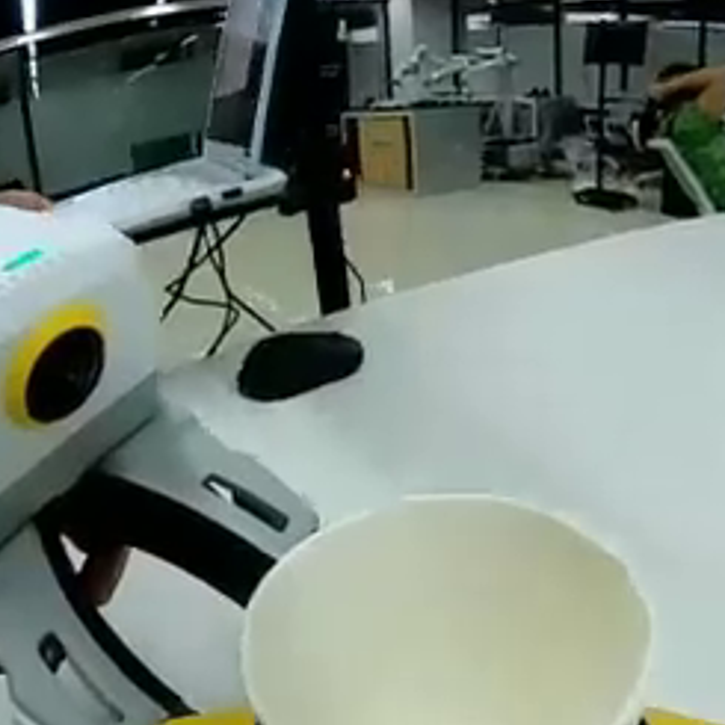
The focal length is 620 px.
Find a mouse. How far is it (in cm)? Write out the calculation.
Location: (297, 362)
Opposite edges: (244, 366), (359, 366)
Apparent size = 359 - 244 = 115 px
Physical size ≈ 9.3 cm
Distance from the camera = focal length * physical size / apparent size = 620 * 9.3 / 115 = 50.1 cm
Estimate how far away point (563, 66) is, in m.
5.04
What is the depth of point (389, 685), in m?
0.12
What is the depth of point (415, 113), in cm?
434.2
